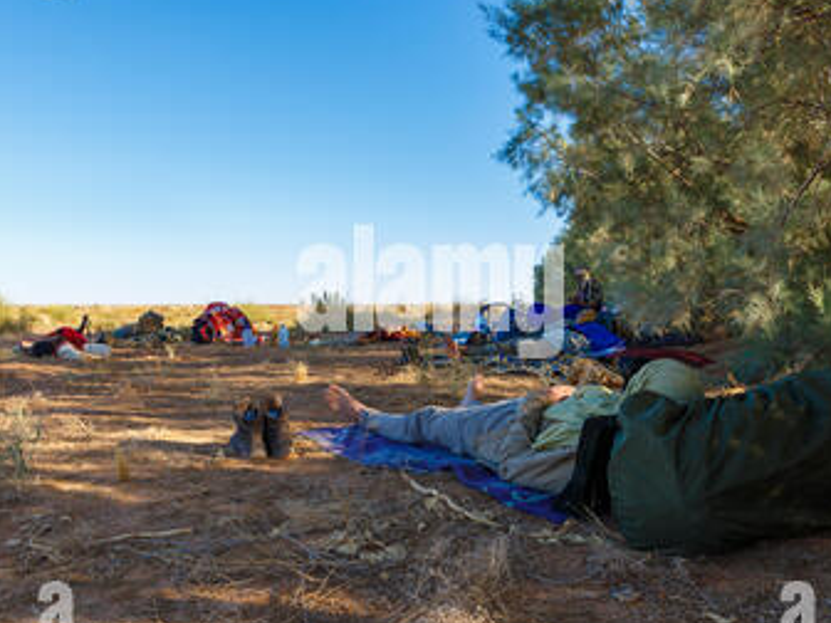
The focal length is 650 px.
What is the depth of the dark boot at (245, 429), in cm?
398.0
